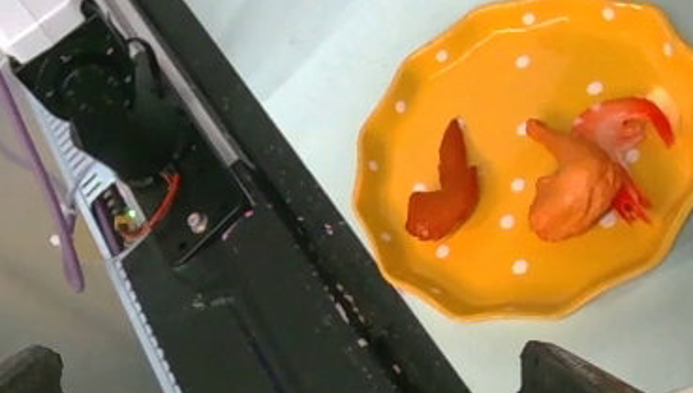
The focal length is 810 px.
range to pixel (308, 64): 580 millimeters
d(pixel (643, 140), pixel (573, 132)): 34 millimeters
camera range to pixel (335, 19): 585 millimeters
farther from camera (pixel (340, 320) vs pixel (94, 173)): pixel (94, 173)
